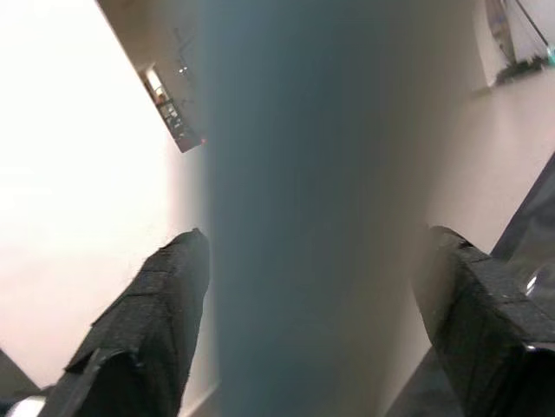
(1) If I drew a straight line from the surface at 493,296 to the surface at 509,280, how long would it be? Answer in a sentence.
Solution: The distance is about 8 millimeters.
(2) Give me the depth of the surface at 149,293. Tell me briefly.
Solution: Close to 71 millimeters.
(3) How far are the surface at 139,293 and the surface at 500,286 from each other? Tell me briefly.
Solution: 73 millimeters or so.
(4) how far away is the surface at 500,286 from the camera in this shot
Tell me briefly.
Solution: Maybe 71 millimeters.
(5) Find the distance between the surface at 139,293 and the camera. Tell me briefly.
Solution: Depth: 71 millimeters.
(6) I need to know which is nearer the camera, the surface at 434,247 or the surface at 493,296. Answer in a sentence.
Solution: The surface at 493,296 is closer to the camera.
(7) Can you estimate how far the surface at 434,247 is from the surface at 146,374? Tell me briefly.
Solution: Just about 72 millimeters.
